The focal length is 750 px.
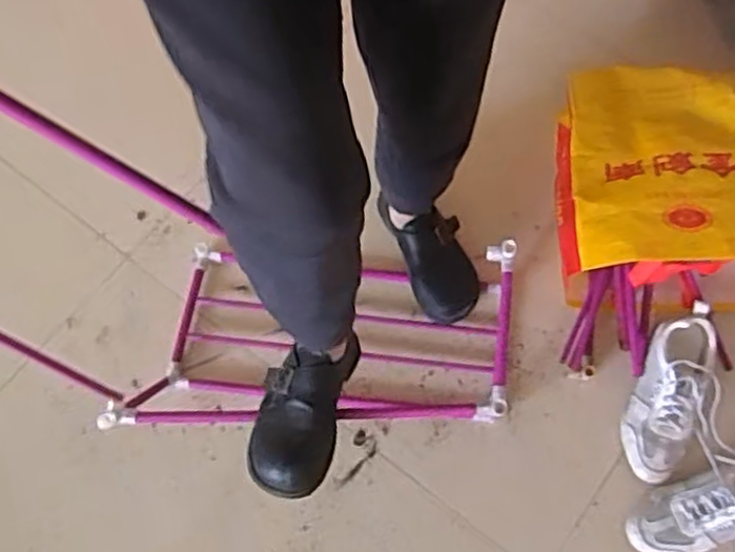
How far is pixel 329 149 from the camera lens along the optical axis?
0.556m

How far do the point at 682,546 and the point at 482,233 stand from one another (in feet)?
1.868

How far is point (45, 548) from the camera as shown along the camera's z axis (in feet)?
3.970

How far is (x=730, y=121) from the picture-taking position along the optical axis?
1.114 metres

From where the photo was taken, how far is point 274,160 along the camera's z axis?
534 millimetres

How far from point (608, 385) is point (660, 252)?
23.3 cm

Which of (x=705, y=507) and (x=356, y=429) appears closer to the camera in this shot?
(x=705, y=507)

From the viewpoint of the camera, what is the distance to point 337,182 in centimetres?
56.1

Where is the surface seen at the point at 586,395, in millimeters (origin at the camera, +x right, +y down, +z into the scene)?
(341, 185, 1136)

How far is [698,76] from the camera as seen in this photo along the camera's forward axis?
3.768ft

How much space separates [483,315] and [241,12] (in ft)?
2.583

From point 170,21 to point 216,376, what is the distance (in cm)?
78.6

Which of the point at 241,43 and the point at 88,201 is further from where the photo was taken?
the point at 88,201

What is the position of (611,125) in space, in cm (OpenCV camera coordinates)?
(38.1, -23.5, 113.0)

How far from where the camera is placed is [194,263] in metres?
1.260

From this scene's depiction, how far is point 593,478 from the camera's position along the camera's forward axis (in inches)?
43.17

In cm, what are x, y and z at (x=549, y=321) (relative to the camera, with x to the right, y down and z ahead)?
(29.9, 7.3, 119.8)

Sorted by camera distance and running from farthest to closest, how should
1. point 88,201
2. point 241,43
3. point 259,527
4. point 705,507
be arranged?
point 88,201 > point 259,527 > point 705,507 > point 241,43

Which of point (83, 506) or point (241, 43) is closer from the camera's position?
point (241, 43)

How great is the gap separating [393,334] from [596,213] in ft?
1.224

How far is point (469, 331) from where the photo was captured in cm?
119.4

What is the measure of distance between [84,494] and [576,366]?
0.782 metres

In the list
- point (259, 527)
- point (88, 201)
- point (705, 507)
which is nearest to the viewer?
point (705, 507)
